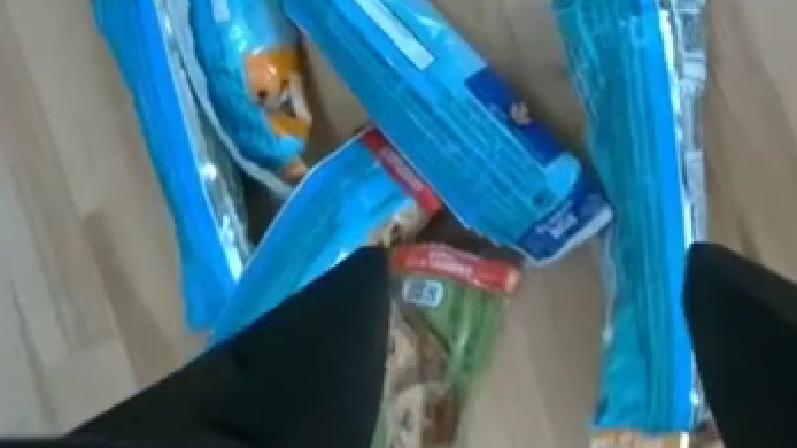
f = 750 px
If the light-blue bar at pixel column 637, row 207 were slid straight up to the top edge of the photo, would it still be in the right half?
yes

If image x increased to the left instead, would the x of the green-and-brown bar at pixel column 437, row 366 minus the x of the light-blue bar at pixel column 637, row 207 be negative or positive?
positive

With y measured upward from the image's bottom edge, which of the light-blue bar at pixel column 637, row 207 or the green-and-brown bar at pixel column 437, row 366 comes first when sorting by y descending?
the light-blue bar

